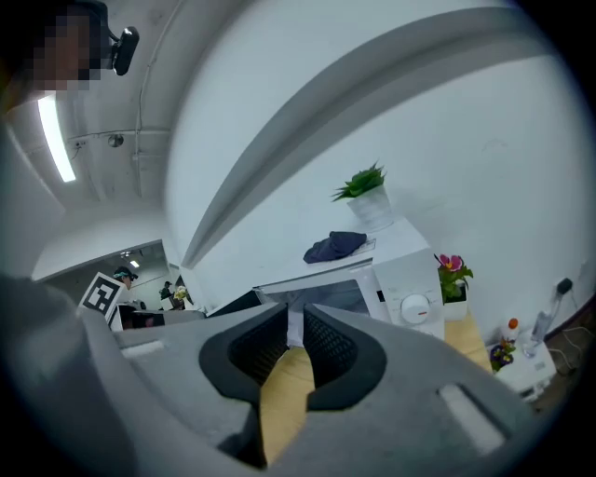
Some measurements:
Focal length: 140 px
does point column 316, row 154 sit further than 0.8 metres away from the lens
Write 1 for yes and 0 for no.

0

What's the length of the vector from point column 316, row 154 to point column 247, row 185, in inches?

about 18.0 inches

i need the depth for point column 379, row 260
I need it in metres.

about 0.176 metres

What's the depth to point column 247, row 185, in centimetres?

about 77.3 centimetres

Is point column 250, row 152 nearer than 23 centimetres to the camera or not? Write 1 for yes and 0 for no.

0

